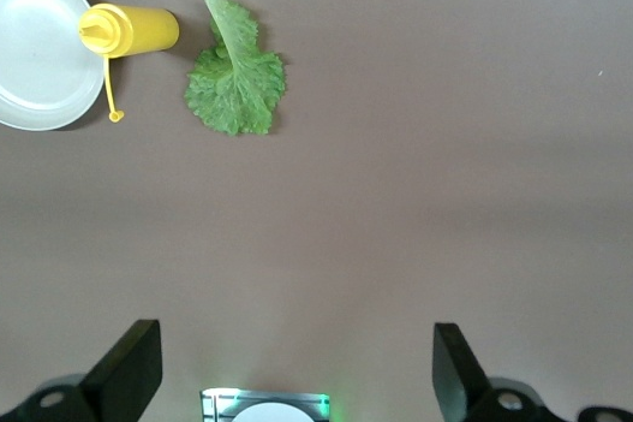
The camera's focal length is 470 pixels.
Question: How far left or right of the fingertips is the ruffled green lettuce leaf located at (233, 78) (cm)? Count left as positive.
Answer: 10.1

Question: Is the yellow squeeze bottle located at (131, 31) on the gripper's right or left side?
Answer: left

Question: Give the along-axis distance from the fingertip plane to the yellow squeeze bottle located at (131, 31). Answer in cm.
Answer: 27.7

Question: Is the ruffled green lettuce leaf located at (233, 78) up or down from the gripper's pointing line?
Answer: up

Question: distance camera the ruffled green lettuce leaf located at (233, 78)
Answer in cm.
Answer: 54.5

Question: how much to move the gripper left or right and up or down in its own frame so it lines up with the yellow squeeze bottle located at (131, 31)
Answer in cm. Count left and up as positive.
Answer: (16.9, 14.9)

